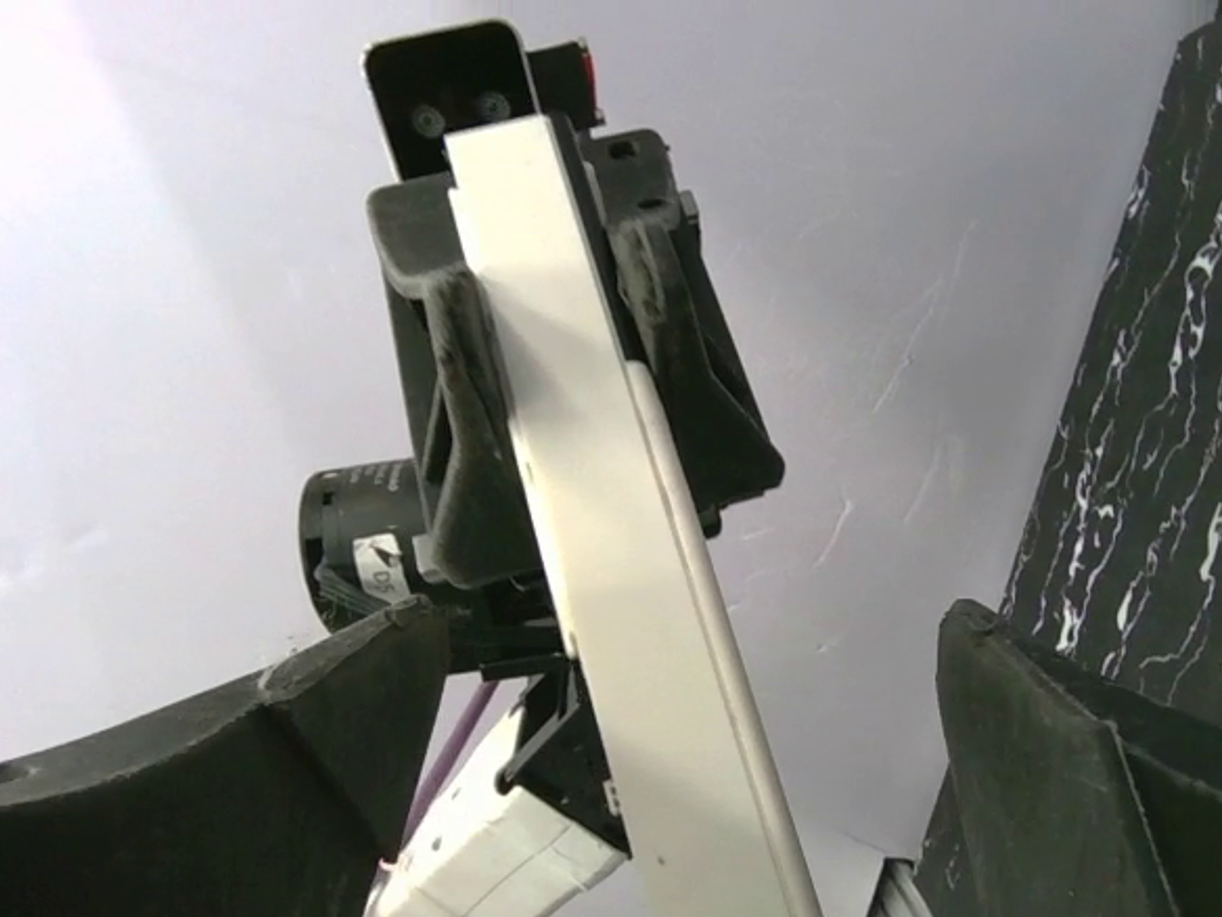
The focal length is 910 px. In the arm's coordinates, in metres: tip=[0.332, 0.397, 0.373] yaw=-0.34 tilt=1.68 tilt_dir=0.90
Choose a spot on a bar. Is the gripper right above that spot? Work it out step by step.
Bar: pixel (578, 419)
Going straight down, the gripper lands: right of the picture
Offset right in the picture ≈ 0.027 m (measured in the arm's xy plane; from this camera angle, the point appears left of the landing spot)
Offset up in the picture ≈ 0.003 m
Picture right, in the arm's axes = (cos(yaw), sin(yaw)) = (cos(-0.34), sin(-0.34)) = (0.943, -0.333)
Picture up, in the arm's axes = (-sin(yaw), cos(yaw)) = (0.333, 0.943)
Move = offset right × picture right + offset up × picture up = 0.027 × (0.943, -0.333) + 0.003 × (0.333, 0.943) = (0.026, -0.006) m
Goal = tip + move = (0.332, 0.397) + (0.026, -0.006) = (0.358, 0.391) m
Distance to move = √(0.026² + (-0.006)²) = 0.027 m
Lined up (within 0.02 m)? 0.027 ≥ 0.02, so no
